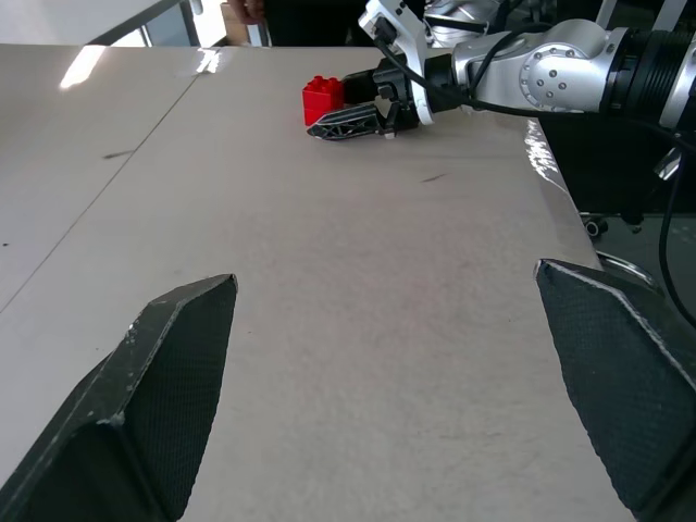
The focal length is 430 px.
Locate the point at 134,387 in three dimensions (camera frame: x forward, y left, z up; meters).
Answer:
(0.061, 0.030, -0.018)

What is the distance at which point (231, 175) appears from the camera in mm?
370

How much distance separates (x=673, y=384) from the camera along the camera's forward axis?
0.06 m

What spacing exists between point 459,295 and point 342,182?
145 mm

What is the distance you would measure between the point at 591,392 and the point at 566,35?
1.021 feet

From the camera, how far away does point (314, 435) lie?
0.21 meters

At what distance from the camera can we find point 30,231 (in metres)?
0.33

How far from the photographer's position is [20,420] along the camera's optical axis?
0.22 metres

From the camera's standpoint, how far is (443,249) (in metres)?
0.30

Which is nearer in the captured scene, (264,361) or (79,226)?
(264,361)

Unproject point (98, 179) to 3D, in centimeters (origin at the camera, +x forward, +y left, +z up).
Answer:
(37.5, 21.8, 7.2)

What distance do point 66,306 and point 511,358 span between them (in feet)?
0.91

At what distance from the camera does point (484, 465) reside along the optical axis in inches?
7.77

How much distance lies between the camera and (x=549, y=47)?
304 millimetres

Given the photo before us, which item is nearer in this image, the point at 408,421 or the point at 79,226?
the point at 408,421

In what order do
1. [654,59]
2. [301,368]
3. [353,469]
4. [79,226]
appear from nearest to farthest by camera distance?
[353,469] → [301,368] → [654,59] → [79,226]

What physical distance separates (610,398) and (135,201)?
361mm

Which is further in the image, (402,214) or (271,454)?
(402,214)

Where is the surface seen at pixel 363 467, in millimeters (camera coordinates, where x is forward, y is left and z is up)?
(200, -8, -96)

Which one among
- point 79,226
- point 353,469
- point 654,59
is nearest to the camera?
point 353,469

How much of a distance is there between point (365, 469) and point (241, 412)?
6.9 centimetres

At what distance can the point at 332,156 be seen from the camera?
0.38 metres

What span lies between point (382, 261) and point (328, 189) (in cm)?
9.2
